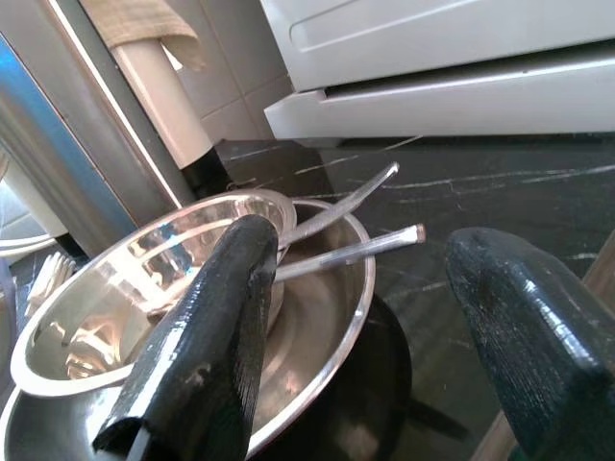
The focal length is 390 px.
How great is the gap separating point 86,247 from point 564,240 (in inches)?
14.23

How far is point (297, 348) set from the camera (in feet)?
0.60

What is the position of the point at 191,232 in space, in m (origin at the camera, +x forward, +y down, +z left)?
(0.258, 0.007, 0.078)

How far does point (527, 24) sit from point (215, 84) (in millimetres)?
490

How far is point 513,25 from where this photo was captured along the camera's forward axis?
285 mm

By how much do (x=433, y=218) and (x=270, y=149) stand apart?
1.000ft

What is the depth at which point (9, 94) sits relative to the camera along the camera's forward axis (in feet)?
0.92

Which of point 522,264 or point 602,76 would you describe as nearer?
point 522,264

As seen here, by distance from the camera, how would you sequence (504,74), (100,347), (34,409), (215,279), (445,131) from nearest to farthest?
(215,279), (34,409), (100,347), (504,74), (445,131)

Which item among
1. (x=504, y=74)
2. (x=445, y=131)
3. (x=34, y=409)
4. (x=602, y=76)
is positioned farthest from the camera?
(x=445, y=131)

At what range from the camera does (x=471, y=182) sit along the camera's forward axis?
0.26 m

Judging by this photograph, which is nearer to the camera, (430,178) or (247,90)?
(430,178)

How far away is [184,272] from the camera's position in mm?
247

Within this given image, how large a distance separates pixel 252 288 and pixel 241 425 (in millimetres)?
24

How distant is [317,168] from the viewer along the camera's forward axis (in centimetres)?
38.9

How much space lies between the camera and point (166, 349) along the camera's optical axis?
5.8cm

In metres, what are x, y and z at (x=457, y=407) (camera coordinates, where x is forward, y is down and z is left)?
(0.138, 0.068, -0.055)

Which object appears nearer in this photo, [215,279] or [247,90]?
[215,279]

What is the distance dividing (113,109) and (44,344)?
0.660 feet

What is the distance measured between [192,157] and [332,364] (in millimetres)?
391

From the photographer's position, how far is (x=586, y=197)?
21.0 cm

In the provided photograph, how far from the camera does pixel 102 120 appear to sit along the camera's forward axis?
12.20 inches

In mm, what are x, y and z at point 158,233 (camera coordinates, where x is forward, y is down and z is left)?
(253, 8, 99)
